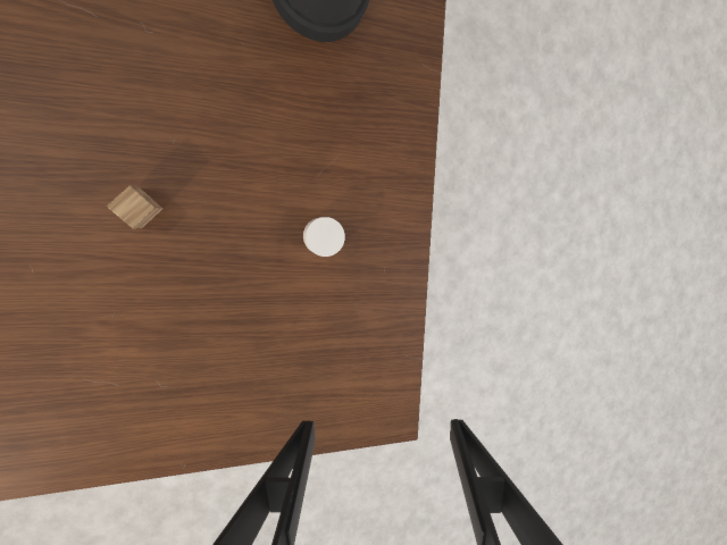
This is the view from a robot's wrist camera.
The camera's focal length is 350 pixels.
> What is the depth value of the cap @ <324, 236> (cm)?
33.1
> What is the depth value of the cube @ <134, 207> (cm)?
28.2
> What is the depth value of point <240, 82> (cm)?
31.3
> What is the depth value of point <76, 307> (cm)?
30.2
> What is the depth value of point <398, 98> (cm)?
35.4
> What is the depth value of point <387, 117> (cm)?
35.4
